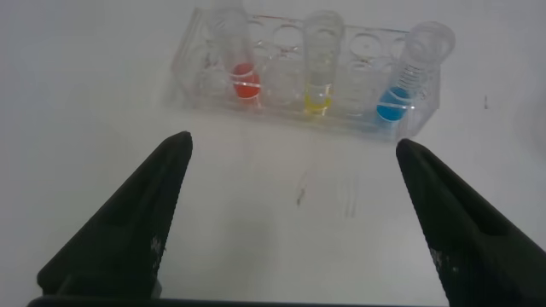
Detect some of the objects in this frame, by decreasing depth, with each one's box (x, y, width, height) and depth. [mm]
1. clear plastic test tube: [303, 11, 42, 103]; 211 mm
2. clear plastic test tube: [377, 21, 79, 101]; 195 mm

